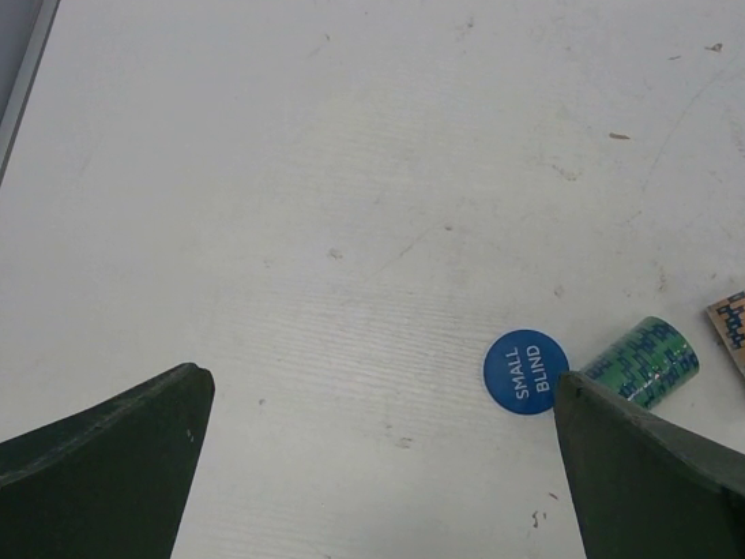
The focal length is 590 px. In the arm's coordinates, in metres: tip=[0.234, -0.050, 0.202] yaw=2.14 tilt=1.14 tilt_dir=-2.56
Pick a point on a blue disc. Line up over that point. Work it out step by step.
Blue disc: at (525, 361)
Going straight down, the gripper lands at: (401, 428)
Offset right in the picture ~ 0.071 m
Offset up in the picture ~ 0.038 m
Picture right, in the arm's axes = (cos(yaw), sin(yaw)) = (cos(2.14), sin(2.14)) = (-0.539, 0.842)
Picture up, in the arm's axes = (-sin(yaw), cos(yaw)) = (-0.842, -0.539)
Move = offset right * picture right + offset up * picture up = 0.071 * (-0.539, 0.842) + 0.038 * (-0.842, -0.539) = (-0.070, 0.039) m
New position = tip + move = (0.234, -0.050) + (-0.070, 0.039) = (0.164, -0.011) m
Length of the move = sqrt((-0.070)**2 + 0.039**2) = 0.080 m
Lined up before moving (within 0.02 m)? 0.080 >= 0.02, so no
